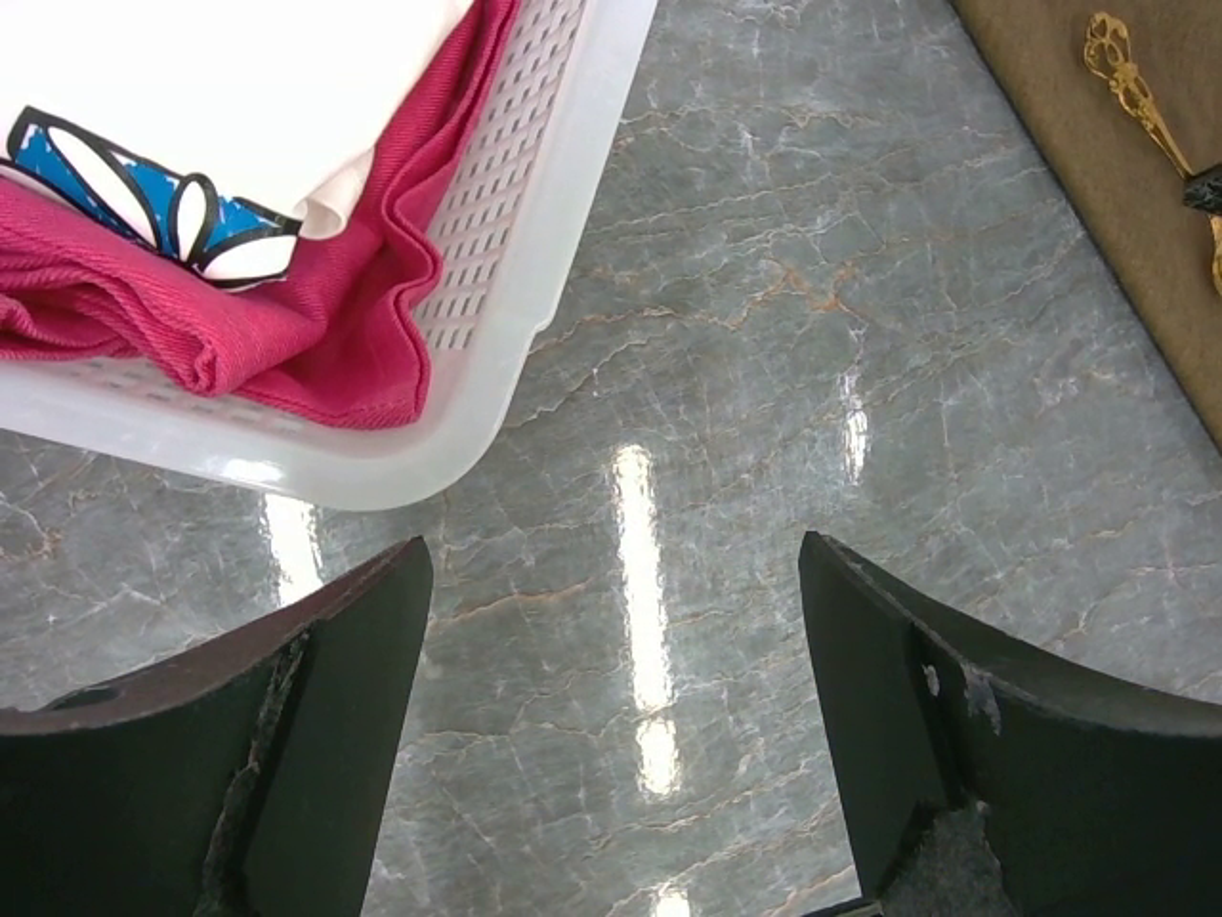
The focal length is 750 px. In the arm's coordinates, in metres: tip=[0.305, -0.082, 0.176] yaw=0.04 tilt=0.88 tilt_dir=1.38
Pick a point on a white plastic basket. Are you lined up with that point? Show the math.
White plastic basket: at (510, 218)
Going straight down, the gripper lands at: (507, 495)
Gap right in the picture ~ -0.011 m
Gap up in the picture ~ 0.086 m
Picture right, in the arm's axes = (cos(yaw), sin(yaw)) = (cos(0.04), sin(0.04)) = (0.999, 0.040)
Picture up, in the arm's axes = (-sin(yaw), cos(yaw)) = (-0.040, 0.999)
Move = gap right * picture right + gap up * picture up = -0.011 * (0.999, 0.040) + 0.086 * (-0.040, 0.999) = (-0.014, 0.085) m
New position = tip + move = (0.305, -0.082) + (-0.014, 0.085) = (0.291, 0.003) m
Length of the move = sqrt((-0.014)**2 + 0.085**2) = 0.086 m
Lined up (within 0.02 m)? 0.086 >= 0.02, so no
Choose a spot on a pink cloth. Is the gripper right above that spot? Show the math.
Pink cloth: at (325, 344)
Going straight down, the gripper lands at: (507, 495)
Gap right in the picture ~ -0.066 m
Gap up in the picture ~ 0.056 m
Picture right, in the arm's axes = (cos(yaw), sin(yaw)) = (cos(0.04), sin(0.04)) = (0.999, 0.040)
Picture up, in the arm's axes = (-sin(yaw), cos(yaw)) = (-0.040, 0.999)
Move = gap right * picture right + gap up * picture up = -0.066 * (0.999, 0.040) + 0.056 * (-0.040, 0.999) = (-0.068, 0.053) m
New position = tip + move = (0.305, -0.082) + (-0.068, 0.053) = (0.237, -0.029) m
Length of the move = sqrt((-0.068)**2 + 0.053**2) = 0.086 m
Lined up (within 0.02 m)? 0.086 >= 0.02, so no
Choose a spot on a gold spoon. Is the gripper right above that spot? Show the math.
Gold spoon: at (1110, 52)
Going straight down, the gripper lands at: (507, 495)
Gap right in the picture ~ 0.309 m
Gap up in the picture ~ 0.223 m
Picture right, in the arm's axes = (cos(yaw), sin(yaw)) = (cos(0.04), sin(0.04)) = (0.999, 0.040)
Picture up, in the arm's axes = (-sin(yaw), cos(yaw)) = (-0.040, 0.999)
Move = gap right * picture right + gap up * picture up = 0.309 * (0.999, 0.040) + 0.223 * (-0.040, 0.999) = (0.300, 0.235) m
New position = tip + move = (0.305, -0.082) + (0.300, 0.235) = (0.605, 0.153) m
Length of the move = sqrt(0.300**2 + 0.235**2) = 0.381 m
Lined up (within 0.02 m)? 0.381 >= 0.02, so no
